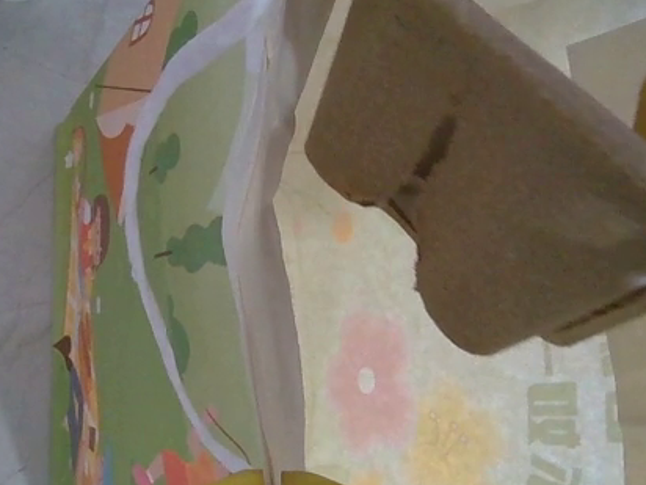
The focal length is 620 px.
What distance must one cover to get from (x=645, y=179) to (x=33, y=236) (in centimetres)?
28.2

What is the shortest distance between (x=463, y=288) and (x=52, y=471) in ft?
0.792

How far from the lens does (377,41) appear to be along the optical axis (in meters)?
0.105

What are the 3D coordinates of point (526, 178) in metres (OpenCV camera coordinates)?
(0.029, -0.009, 0.091)

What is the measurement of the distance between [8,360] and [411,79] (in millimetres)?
253

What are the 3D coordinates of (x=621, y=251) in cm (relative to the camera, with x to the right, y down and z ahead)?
(4.0, 0.1, 8.6)

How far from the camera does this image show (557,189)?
87 mm

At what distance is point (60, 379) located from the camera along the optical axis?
275 mm

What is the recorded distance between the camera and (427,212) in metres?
0.113

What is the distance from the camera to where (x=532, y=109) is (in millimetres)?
85

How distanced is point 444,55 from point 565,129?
0.023 meters

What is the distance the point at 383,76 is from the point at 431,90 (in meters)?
0.011

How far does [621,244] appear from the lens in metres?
0.085

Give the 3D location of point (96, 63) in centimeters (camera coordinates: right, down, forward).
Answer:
(-12.1, -9.6, 32.5)

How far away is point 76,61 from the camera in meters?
0.319

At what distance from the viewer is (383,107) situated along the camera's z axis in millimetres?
111

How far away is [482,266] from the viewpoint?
105 mm
